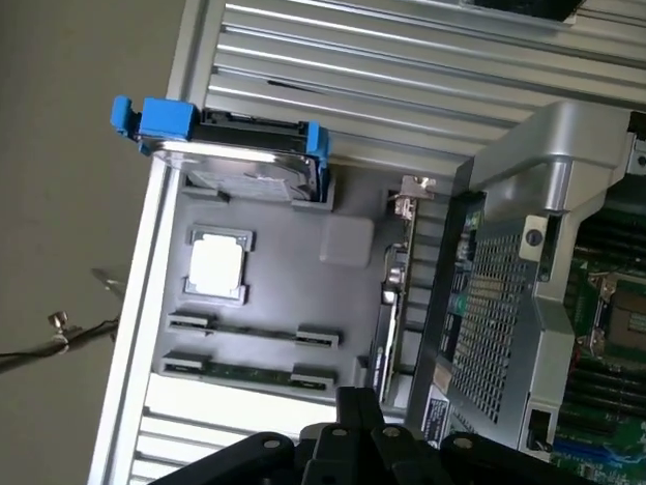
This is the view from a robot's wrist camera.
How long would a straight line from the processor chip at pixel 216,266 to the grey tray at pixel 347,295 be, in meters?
0.116 meters
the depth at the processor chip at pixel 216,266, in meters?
0.350 meters
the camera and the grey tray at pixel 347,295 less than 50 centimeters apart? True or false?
true
